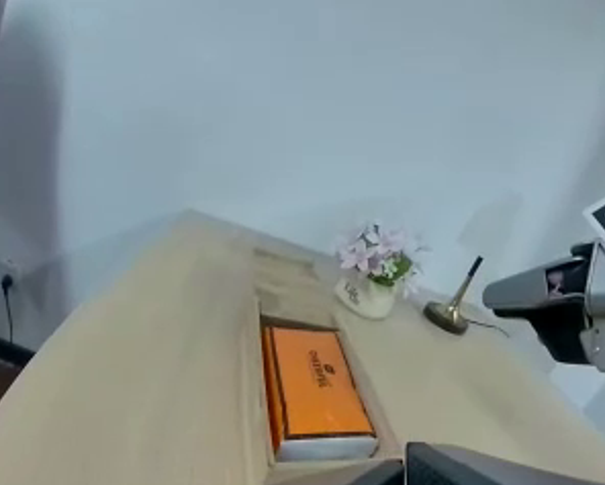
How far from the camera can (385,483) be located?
0.076 m

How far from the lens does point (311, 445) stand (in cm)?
20.1

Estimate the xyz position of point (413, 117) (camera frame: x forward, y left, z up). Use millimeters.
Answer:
(819, -291, 361)

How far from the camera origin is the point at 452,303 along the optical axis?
716mm

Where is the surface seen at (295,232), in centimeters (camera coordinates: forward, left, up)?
(89.1, 2.1, 2.9)

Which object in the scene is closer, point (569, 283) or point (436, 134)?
point (569, 283)

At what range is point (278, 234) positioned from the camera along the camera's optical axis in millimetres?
890

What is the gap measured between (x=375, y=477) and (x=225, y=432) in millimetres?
233

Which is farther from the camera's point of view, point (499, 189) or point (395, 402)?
point (499, 189)

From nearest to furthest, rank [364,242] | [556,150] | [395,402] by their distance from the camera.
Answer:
[395,402] < [364,242] < [556,150]

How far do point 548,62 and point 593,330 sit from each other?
106.8 centimetres

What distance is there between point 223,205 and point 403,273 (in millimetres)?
520

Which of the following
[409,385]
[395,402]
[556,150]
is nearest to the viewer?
[395,402]

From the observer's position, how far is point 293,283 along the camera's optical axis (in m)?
0.469

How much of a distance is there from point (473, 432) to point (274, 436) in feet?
1.061

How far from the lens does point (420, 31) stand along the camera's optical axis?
2.471 feet

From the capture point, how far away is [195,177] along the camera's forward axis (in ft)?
2.740

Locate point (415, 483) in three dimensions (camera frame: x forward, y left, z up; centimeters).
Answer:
(7.8, -3.3, -8.0)

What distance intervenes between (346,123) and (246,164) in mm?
278

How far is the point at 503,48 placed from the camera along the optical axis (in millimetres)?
760

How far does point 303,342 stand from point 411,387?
0.747 feet

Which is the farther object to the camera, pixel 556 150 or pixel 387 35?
pixel 556 150

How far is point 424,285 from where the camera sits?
0.960 meters
